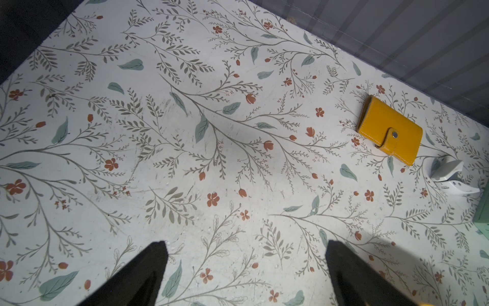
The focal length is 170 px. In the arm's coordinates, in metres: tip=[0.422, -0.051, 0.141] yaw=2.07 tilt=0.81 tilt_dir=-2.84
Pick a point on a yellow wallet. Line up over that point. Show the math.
Yellow wallet: at (388, 129)
Spot straight below the gripper: (223, 230)
Gap right in the picture: about 0.260 m
Gap up in the picture: about 0.138 m
Picture right, in the arm's axes = (cos(yaw), sin(yaw)) = (cos(2.07), sin(2.07)) = (-0.479, 0.878)
Picture up, in the arm's axes = (-sin(yaw), cos(yaw)) = (-0.878, -0.479)
Move = gap right * picture right + gap up * picture up = 0.260 * (-0.479, 0.878) + 0.138 * (-0.878, -0.479) = (-0.246, 0.162) m
Goal = tip + move = (0.422, -0.051) + (-0.246, 0.162) = (0.176, 0.111) m
Distance to move = sqrt((-0.246)^2 + 0.162^2) = 0.295 m
Lined up already (within 0.02 m)? 0.295 >= 0.02, so no
